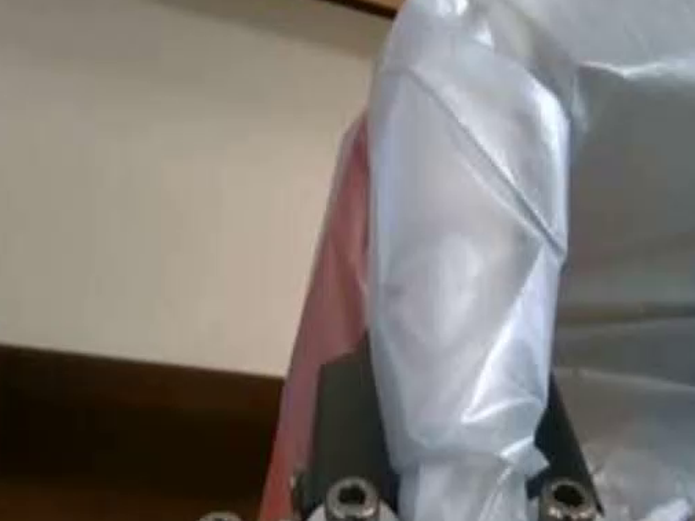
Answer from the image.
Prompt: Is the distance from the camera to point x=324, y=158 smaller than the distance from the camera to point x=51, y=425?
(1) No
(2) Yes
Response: 2

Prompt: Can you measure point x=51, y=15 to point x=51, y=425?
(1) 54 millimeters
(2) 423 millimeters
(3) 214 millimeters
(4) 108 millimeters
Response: 2

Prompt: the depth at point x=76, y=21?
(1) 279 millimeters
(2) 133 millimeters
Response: 1

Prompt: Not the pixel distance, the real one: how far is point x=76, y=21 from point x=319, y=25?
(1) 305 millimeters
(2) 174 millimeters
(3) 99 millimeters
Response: 3

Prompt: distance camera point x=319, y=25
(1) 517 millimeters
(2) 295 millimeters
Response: 2

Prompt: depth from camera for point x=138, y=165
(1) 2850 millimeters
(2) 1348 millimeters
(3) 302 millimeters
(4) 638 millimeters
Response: 3

